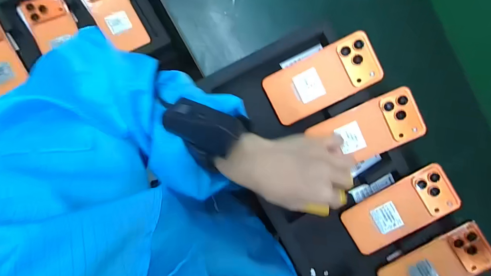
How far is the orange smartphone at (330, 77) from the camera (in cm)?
36.1
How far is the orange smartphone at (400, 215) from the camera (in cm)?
37.8
